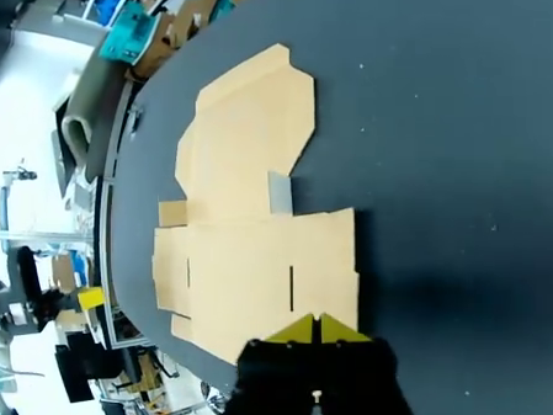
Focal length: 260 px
depth at the spot at pixel (166, 58) = 163.2 cm
the spot at pixel (180, 243) range from camera = 38.1 cm
the spot at pixel (174, 310) depth estimate = 37.9 cm
distance from camera to the spot at pixel (177, 309) = 37.3 cm
the spot at pixel (309, 326) range from camera = 9.4 cm
the spot at pixel (217, 58)/the spot at pixel (126, 250) farther from lens = The spot at pixel (126, 250)
